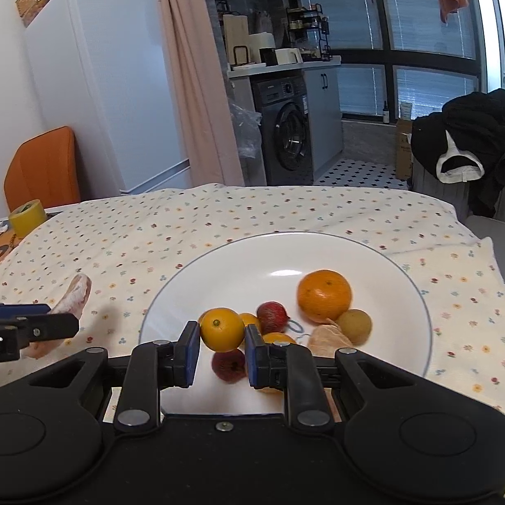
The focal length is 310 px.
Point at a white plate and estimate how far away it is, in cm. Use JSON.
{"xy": [246, 273], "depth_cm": 27.4}
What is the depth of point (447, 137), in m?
0.749
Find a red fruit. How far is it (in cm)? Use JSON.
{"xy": [271, 314], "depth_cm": 22.0}
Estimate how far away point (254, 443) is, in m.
0.050
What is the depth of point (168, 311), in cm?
23.7
